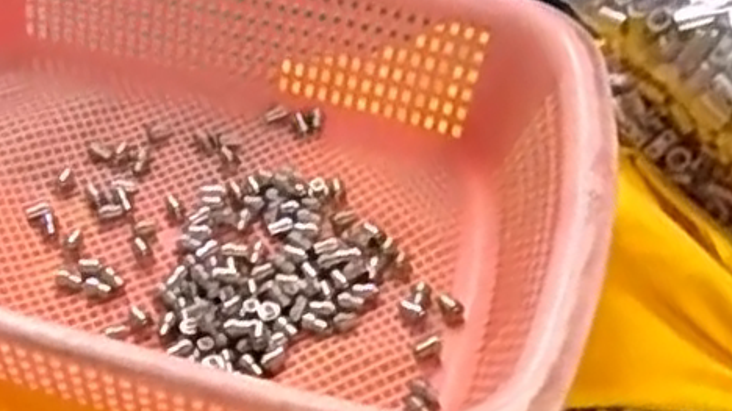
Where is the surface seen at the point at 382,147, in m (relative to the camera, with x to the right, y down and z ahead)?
(0.006, -0.025, 0.455)

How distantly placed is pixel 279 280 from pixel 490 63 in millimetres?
127

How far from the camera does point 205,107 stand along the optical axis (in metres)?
0.461

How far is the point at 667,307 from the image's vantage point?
1.348 ft

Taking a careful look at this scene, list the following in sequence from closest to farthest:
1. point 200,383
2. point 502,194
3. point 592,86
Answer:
1. point 200,383
2. point 592,86
3. point 502,194

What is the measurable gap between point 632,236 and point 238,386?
204mm

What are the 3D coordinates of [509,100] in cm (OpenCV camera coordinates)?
(5.7, -4.2, 43.4)

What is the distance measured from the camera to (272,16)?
443mm

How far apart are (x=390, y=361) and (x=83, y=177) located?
0.497 feet

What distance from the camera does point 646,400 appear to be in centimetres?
38.8

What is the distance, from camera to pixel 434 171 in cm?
44.8

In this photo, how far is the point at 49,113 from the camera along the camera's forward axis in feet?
1.469

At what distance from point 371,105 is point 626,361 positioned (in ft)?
0.506

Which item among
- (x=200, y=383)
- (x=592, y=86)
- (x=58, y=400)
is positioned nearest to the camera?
(x=200, y=383)

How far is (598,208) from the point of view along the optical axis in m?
0.347

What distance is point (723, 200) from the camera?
0.453 meters

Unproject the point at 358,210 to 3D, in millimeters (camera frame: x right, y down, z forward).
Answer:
(-4, 2, 426)

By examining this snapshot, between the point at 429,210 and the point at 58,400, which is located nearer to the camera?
the point at 58,400

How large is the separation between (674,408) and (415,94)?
165 millimetres

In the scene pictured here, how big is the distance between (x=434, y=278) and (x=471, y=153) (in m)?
0.069

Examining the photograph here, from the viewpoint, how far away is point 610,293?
40.9cm

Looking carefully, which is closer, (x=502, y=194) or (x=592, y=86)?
(x=592, y=86)

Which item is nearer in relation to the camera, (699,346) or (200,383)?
(200,383)
